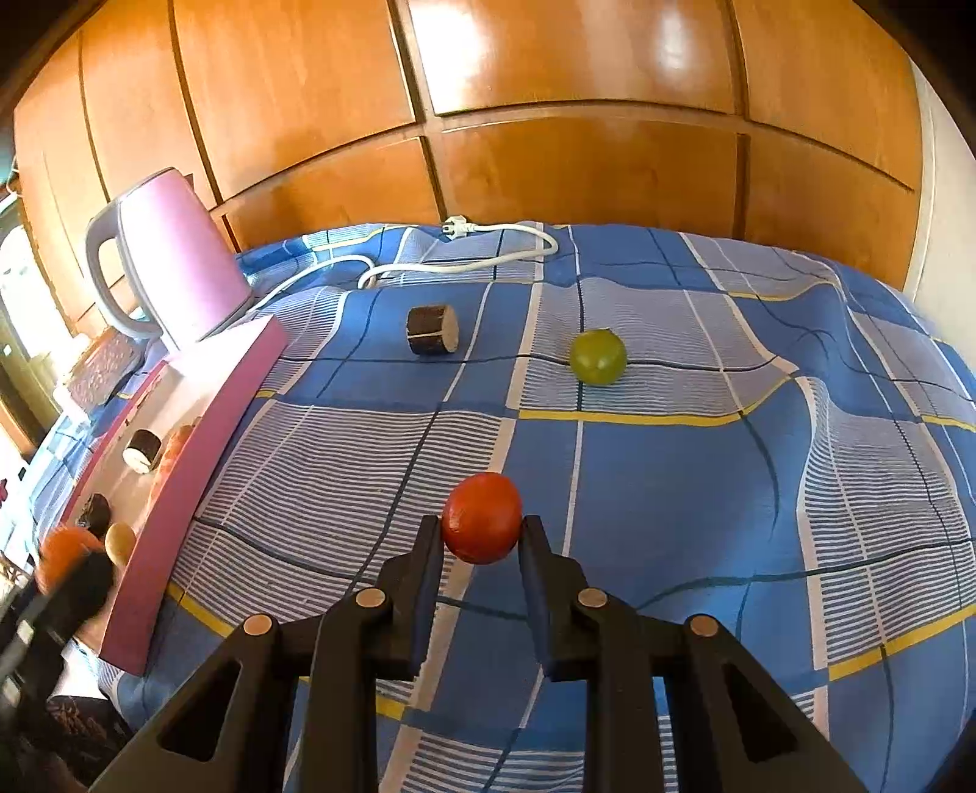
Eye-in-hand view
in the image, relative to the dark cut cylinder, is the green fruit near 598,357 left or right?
Right.

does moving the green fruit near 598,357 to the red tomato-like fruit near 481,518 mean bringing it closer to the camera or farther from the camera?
Closer.

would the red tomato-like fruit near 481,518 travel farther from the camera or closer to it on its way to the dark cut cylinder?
Farther.

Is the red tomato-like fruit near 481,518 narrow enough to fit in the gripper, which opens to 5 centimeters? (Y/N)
Y.

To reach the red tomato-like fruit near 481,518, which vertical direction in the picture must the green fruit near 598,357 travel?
Down.

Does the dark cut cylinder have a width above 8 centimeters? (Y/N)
N.

